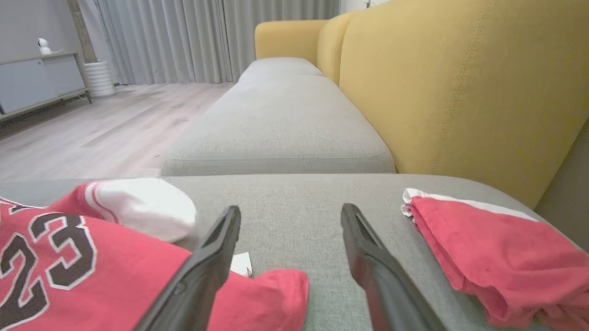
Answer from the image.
Q1. Is the red cloth at (501, 264) less than 40 centimetres out from the lens?
A1. yes

Q2. how far behind the wooden floor at (73, 137), depth-wise, is the spot at (194, 64)? No need to be exact. Don't use digits.
A2. one hundred eighty-three centimetres

Q3. Tell me the distance from the viewpoint to the spot at (545, 147). No need to be exact. Don't use digits.
A3. fifty centimetres

